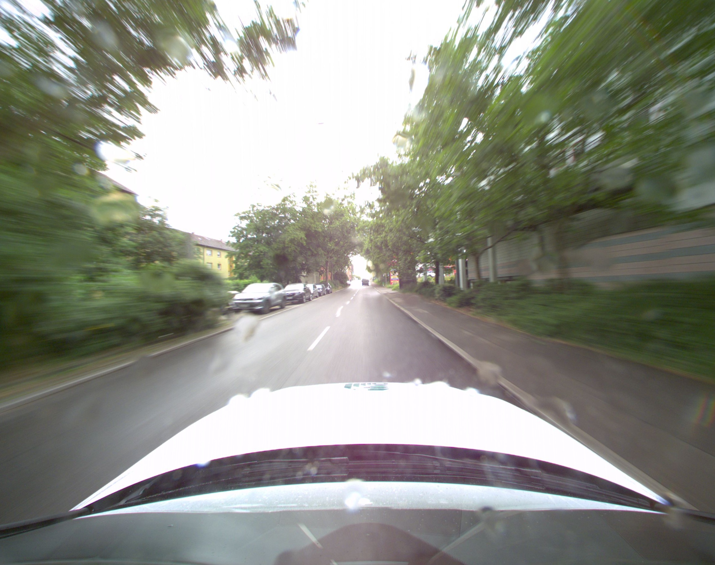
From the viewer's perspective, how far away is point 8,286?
397 cm

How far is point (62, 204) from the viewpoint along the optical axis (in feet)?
17.3

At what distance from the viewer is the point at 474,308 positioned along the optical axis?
38.0ft

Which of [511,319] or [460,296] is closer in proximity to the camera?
[511,319]

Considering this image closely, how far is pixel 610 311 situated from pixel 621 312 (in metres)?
0.17

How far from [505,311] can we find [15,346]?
11008 mm

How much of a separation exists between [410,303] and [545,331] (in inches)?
440

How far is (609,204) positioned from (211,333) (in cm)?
1164

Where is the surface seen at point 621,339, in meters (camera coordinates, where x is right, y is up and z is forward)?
(4.46, -0.99, 4.59)

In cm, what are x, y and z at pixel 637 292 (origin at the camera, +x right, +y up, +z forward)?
(507, -20, 492)

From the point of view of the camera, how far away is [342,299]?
23.9 meters

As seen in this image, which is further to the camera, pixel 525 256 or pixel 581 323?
pixel 525 256

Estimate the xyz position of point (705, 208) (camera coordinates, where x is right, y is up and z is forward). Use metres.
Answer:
(8.59, 1.78, 6.70)

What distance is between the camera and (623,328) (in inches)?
184

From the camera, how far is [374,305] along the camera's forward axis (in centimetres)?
1707

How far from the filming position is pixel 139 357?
5.55 meters

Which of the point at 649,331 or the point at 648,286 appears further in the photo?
the point at 648,286

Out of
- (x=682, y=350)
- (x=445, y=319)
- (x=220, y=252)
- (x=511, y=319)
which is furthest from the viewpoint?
(x=220, y=252)

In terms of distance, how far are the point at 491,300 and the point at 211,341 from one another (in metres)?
9.26

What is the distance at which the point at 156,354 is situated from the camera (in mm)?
5894

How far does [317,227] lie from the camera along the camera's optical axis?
3750cm

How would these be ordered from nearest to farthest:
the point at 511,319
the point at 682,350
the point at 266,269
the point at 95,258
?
the point at 682,350 < the point at 95,258 < the point at 511,319 < the point at 266,269

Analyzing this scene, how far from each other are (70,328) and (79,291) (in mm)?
1391
